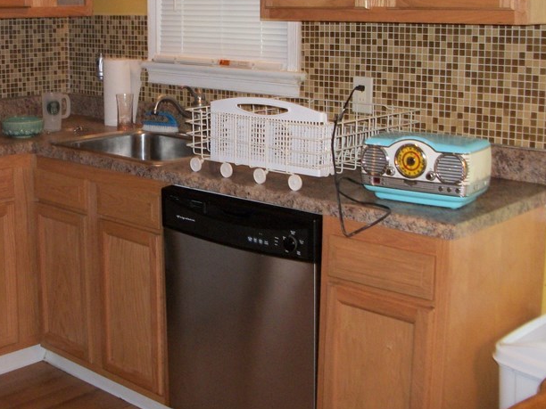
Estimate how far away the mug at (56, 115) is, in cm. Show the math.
Edge pixels: (56, 92), (56, 132)
Actual size ≈ 16.2 cm
Size in the image = 132 - 92 = 40 px
Focal length ≈ 840 px
Distance = focal length * actual size / size in the image = 840 * 16.2 / 40 = 340.2 cm
